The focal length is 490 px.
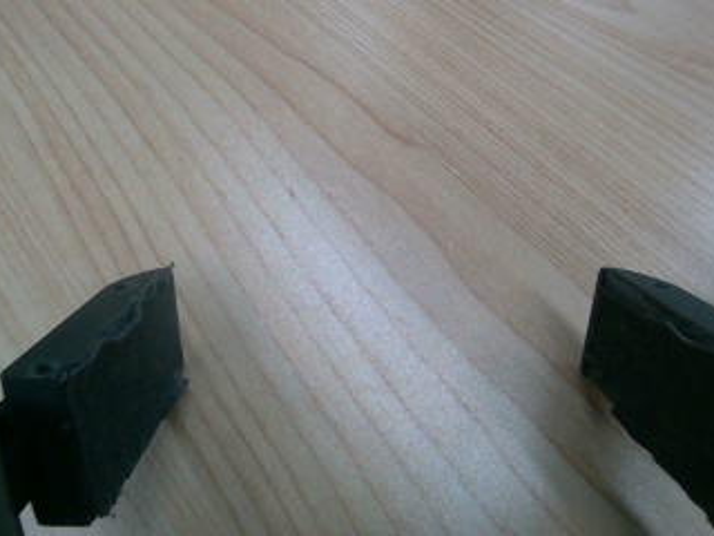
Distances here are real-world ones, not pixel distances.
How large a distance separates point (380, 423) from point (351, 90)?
9.1 cm

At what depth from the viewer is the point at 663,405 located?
2.91 inches

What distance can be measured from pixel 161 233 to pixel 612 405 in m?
0.101

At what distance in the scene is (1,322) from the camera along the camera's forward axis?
4.02 inches

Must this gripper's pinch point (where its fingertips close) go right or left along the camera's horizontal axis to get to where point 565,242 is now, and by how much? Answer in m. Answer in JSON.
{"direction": "right", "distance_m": 0.044}

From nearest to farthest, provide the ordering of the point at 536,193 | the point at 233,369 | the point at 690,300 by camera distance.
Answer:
the point at 690,300
the point at 233,369
the point at 536,193

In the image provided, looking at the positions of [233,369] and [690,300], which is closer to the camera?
[690,300]

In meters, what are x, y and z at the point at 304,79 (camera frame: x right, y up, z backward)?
(-0.015, 0.054, -0.138)

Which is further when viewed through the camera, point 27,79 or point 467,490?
point 27,79

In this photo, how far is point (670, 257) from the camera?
0.374ft

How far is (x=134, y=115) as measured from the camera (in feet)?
0.430

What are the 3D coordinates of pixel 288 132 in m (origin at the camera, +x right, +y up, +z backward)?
(-0.018, 0.036, -0.129)

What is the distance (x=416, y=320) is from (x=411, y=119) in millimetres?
58

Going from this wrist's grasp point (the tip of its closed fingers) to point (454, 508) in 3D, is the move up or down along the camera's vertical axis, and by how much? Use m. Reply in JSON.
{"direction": "down", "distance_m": 0.037}

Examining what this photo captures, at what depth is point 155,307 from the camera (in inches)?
2.87

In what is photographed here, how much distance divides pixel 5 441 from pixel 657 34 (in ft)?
0.616

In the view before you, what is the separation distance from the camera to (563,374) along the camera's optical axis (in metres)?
0.100

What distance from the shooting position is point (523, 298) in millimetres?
108

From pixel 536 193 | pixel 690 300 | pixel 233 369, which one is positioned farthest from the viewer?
pixel 536 193

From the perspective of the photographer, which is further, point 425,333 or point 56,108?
point 56,108

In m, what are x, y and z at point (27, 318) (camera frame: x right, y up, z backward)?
(-0.072, -0.011, -0.103)

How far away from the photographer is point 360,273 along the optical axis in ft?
0.361

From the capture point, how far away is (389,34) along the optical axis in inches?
5.84

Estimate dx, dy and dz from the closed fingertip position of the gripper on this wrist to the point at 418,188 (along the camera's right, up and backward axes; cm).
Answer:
(1.0, 2.6, -0.9)

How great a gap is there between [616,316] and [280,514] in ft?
0.224

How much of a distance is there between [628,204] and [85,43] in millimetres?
160

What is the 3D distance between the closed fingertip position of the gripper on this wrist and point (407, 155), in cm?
3.9
